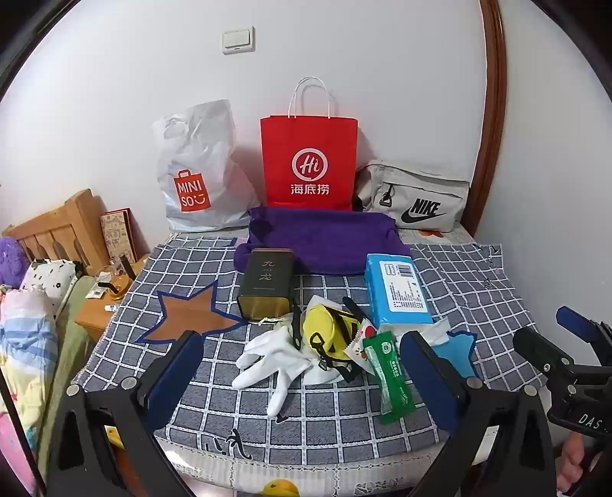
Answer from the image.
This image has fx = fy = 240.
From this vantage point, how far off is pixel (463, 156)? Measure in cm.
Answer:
60.3 cm
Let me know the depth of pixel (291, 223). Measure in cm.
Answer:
59.8 cm
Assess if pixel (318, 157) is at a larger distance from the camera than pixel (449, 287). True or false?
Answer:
True
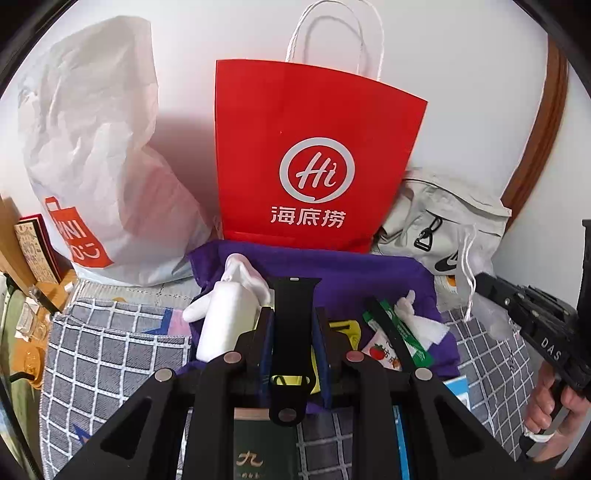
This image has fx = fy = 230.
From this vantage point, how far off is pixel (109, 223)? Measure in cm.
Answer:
15.8 cm
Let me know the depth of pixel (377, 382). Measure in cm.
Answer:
6.5 cm
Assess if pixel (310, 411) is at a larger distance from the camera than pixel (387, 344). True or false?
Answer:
False
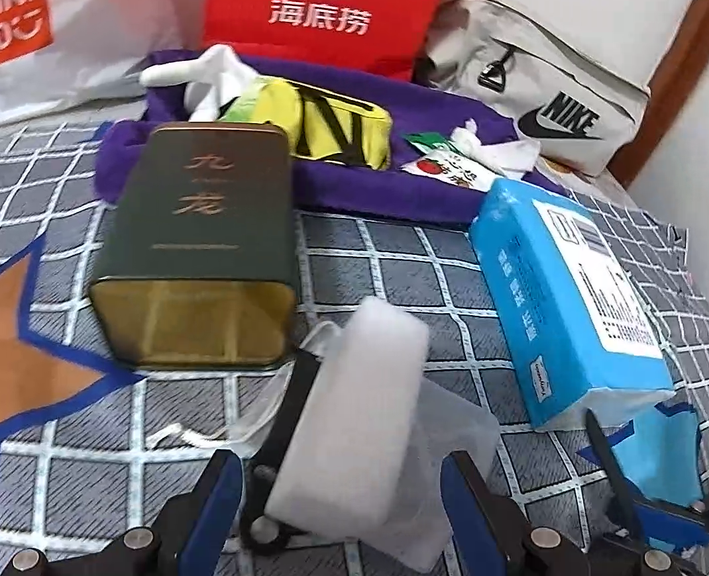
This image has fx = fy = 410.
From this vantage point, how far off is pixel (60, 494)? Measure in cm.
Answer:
11.5 cm
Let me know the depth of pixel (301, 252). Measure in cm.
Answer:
23.7 cm
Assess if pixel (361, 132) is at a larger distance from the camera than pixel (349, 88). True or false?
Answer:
False
